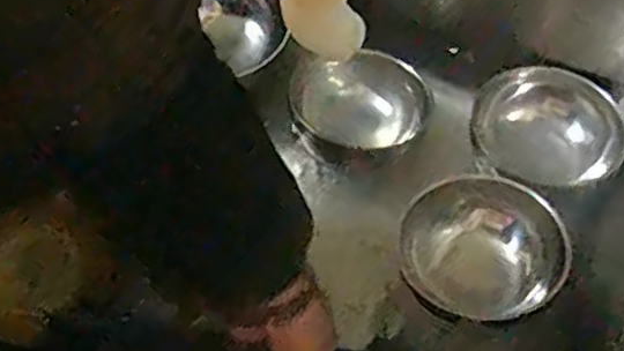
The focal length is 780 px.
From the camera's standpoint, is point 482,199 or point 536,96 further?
point 536,96

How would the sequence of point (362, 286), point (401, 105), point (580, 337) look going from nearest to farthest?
point (580, 337) < point (362, 286) < point (401, 105)

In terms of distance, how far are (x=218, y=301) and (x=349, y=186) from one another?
166 mm

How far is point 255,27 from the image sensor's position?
0.65 m

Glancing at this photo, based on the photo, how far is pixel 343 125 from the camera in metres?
0.64

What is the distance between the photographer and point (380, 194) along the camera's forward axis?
2.029 ft

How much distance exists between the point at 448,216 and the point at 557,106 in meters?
0.14

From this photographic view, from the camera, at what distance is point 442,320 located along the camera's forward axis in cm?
55.5

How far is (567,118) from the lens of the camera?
2.032 ft

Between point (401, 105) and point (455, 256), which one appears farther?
point (401, 105)

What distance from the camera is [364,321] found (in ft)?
1.87

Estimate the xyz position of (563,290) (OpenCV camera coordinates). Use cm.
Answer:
(16.5, 7.5, 52.9)

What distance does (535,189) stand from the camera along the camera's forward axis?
561 mm

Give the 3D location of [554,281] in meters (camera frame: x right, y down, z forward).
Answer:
(0.161, 0.070, 0.533)

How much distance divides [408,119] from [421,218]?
105 millimetres

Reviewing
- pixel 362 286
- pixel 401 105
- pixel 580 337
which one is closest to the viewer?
pixel 580 337

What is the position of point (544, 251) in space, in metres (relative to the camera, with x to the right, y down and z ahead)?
(0.157, 0.051, 0.540)

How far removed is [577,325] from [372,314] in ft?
0.45

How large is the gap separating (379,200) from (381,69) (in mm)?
109

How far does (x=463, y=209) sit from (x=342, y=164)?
0.358ft

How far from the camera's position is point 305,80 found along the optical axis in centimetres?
63.9

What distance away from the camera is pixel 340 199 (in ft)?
2.01
